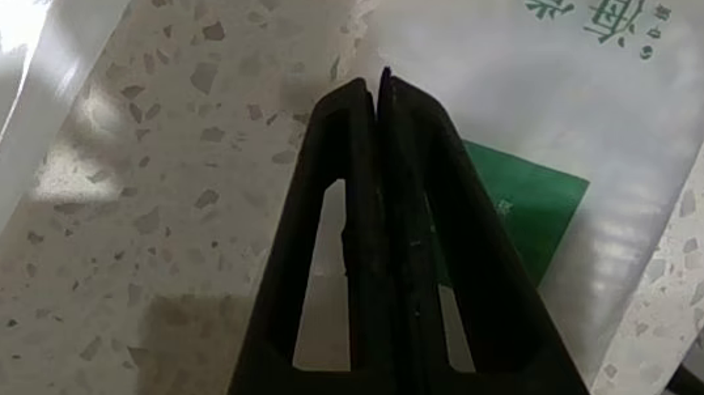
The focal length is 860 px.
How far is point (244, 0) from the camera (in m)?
0.146
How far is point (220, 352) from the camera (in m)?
0.158
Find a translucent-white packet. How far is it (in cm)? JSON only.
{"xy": [575, 54], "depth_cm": 13.5}
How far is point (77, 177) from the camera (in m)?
0.148
